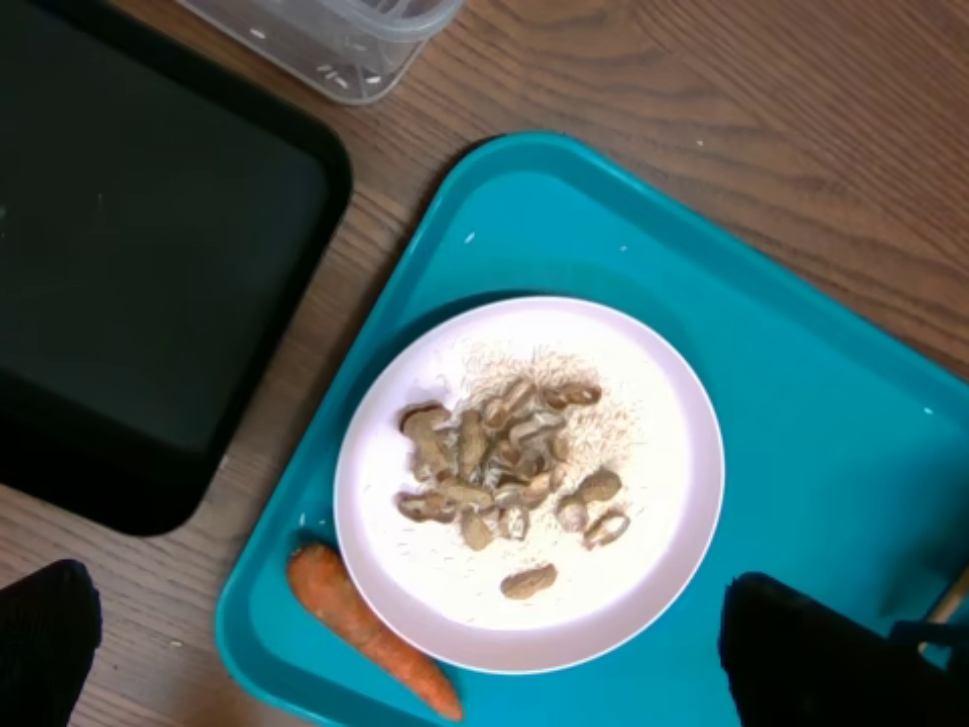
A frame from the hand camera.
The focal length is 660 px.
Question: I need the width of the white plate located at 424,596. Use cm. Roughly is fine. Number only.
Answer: 18

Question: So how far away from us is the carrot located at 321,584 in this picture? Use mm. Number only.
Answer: 295

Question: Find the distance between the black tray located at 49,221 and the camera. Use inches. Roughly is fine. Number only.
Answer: 11

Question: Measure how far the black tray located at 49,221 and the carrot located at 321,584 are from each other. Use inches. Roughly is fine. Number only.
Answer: 8

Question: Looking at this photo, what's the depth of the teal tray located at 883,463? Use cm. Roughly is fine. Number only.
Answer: 34

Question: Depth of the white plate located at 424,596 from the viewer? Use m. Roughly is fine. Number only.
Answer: 0.32

